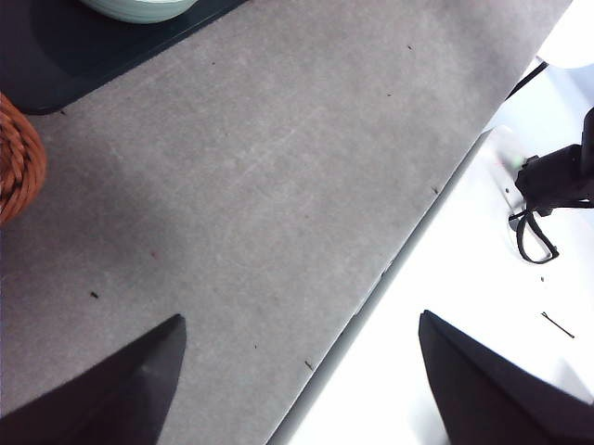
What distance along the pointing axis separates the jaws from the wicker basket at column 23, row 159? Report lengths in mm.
That'd be 101 mm.
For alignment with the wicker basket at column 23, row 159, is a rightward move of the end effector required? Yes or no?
No
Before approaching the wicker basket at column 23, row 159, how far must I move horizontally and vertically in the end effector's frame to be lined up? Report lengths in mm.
It's 139 mm to the left and 27 mm up in the gripper's frame.
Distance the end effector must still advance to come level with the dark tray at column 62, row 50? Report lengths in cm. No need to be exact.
20 cm or so.
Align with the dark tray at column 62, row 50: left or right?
Hmm, left.
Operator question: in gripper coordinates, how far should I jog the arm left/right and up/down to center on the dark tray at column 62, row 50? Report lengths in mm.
The in-plane displacement from the gripper axis to the dark tray at column 62, row 50 amounts to 164 mm to the left and 80 mm up.
